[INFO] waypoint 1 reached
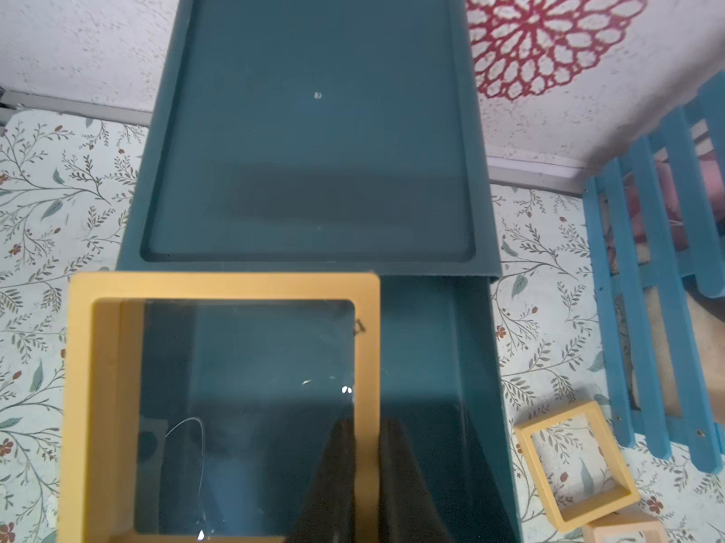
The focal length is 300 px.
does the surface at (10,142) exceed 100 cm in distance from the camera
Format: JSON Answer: {"result": false}
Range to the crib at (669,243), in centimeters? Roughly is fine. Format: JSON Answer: {"result_cm": 28}
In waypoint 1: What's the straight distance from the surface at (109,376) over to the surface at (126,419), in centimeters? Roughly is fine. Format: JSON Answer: {"result_cm": 2}
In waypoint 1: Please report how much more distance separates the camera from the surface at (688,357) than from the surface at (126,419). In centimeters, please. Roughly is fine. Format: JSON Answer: {"result_cm": 14}
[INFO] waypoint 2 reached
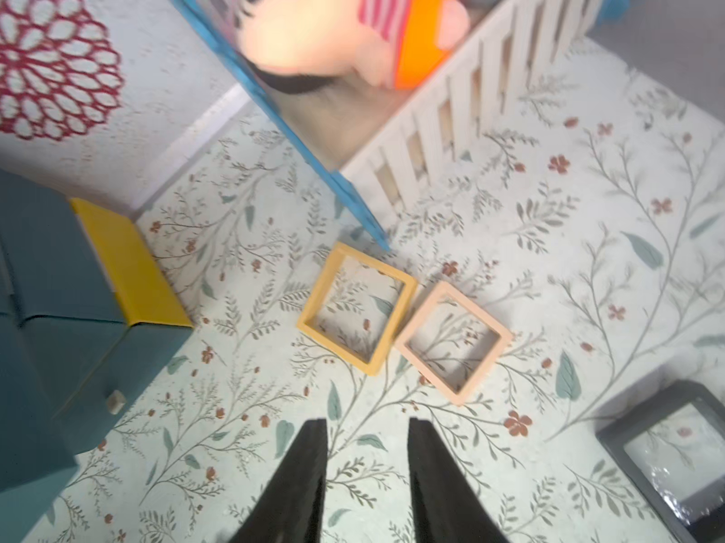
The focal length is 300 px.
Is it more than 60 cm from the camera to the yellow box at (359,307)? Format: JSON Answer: {"result": false}
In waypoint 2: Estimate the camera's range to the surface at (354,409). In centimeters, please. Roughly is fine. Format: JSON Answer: {"result_cm": 29}
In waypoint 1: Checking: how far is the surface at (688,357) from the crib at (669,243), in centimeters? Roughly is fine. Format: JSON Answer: {"result_cm": 10}
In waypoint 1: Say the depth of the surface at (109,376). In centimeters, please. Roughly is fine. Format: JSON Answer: {"result_cm": 11}
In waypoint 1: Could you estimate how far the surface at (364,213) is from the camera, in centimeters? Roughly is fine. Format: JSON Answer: {"result_cm": 17}
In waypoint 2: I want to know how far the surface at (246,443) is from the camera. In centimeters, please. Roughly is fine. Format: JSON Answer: {"result_cm": 31}
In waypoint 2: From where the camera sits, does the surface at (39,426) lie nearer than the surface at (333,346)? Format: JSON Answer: {"result": true}
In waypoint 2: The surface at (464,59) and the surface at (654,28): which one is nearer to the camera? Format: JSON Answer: {"result": "surface at (464,59)"}
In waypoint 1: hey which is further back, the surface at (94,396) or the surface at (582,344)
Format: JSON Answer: {"result": "surface at (582,344)"}
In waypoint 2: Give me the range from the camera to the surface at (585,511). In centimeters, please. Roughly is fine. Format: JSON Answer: {"result_cm": 22}
